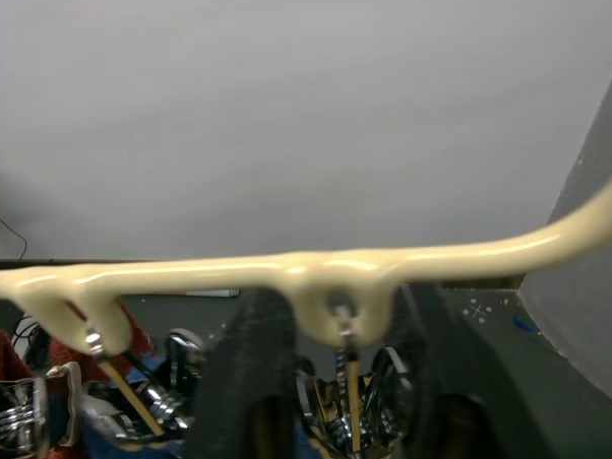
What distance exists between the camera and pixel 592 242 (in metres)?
0.080

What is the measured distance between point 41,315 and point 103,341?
0.015m

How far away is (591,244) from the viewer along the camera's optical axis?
3.17 inches

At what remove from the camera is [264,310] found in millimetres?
75

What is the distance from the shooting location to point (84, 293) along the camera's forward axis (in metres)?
0.082

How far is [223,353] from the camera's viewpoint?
0.220 ft

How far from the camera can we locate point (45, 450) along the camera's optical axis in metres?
0.100

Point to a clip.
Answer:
[346, 388]

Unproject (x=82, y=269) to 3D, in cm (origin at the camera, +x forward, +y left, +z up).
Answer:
(8.5, 4.8, -0.9)

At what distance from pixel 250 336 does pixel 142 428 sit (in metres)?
0.062

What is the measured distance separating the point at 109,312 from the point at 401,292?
2.48 inches

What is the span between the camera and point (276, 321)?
72 mm

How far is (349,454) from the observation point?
9.8 cm

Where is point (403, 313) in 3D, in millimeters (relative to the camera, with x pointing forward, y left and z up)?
(76, -19, -16)

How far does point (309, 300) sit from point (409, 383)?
0.93 inches
